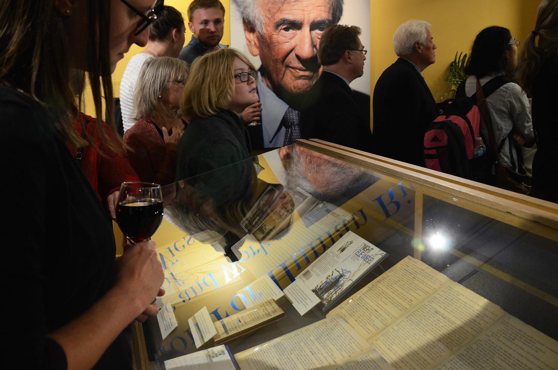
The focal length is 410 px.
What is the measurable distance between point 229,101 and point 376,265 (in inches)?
56.4

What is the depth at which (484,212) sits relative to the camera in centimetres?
87

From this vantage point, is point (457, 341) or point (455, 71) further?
point (455, 71)

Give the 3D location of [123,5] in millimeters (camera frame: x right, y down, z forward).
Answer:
(-276, -319, 730)

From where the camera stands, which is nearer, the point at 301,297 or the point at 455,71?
the point at 301,297

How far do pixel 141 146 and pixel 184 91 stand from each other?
1.74 ft

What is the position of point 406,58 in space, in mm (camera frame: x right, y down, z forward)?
(969, -964, 3125)

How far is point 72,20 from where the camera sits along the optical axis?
667 millimetres

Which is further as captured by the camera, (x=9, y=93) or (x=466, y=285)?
(x=466, y=285)

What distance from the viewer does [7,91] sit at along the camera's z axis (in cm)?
56

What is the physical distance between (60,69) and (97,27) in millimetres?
104

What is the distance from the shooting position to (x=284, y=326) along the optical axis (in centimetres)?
96

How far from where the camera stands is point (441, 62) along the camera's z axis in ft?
17.1

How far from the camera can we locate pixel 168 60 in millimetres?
2539

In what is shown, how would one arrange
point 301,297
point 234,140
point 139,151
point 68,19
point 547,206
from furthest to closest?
point 139,151 → point 234,140 → point 301,297 → point 547,206 → point 68,19

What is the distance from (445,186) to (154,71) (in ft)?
6.70

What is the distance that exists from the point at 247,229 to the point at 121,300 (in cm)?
67

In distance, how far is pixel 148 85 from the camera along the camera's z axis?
2.53 m

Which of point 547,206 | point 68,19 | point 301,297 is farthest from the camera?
point 301,297

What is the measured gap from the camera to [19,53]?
61 cm

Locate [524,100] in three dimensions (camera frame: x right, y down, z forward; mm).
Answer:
(1533, -530, 2559)

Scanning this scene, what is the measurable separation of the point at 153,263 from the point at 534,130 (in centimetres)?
215

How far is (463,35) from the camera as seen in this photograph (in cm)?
521
